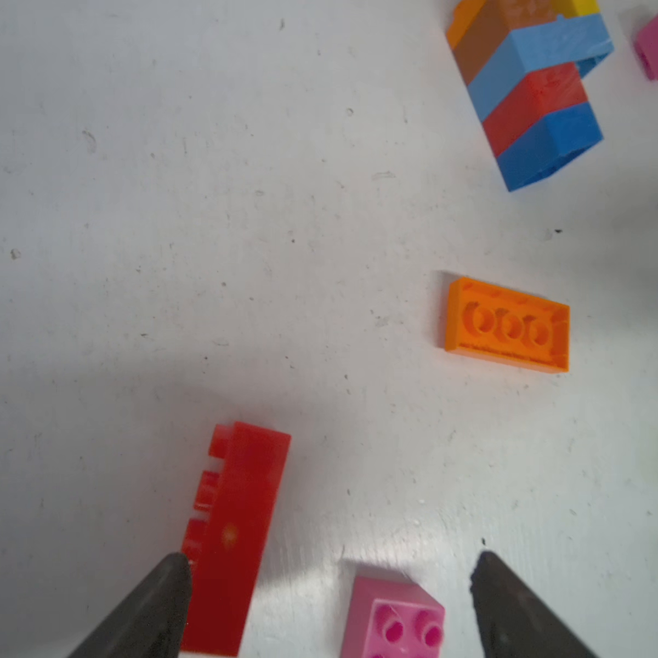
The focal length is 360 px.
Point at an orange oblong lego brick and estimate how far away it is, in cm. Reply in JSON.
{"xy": [505, 325], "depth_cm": 17.7}
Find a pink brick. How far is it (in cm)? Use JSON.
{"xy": [395, 622], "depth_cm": 13.9}
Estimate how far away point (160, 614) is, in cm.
7.6
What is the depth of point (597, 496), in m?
0.192
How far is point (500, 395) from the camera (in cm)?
18.2
